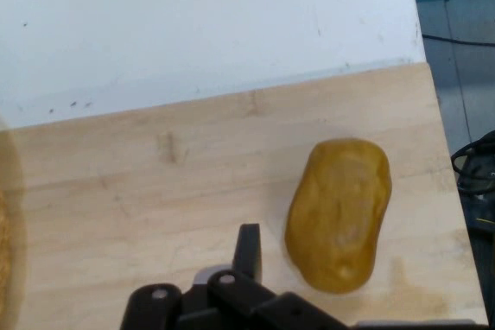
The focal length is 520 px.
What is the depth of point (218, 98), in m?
0.376
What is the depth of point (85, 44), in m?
0.418
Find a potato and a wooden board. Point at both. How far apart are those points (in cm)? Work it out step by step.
Potato: at (339, 213), depth ≈ 29.8 cm
Wooden board: at (155, 192), depth ≈ 36.2 cm
Gap in the image plane ≈ 12.0 cm
Depth gap = 36.2 - 29.8 = 6.4 cm
Distance = √(gap in the image plane² + depth gap²) = √(12.0² + 6.4²) = 13.6 cm
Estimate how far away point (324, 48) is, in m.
0.400
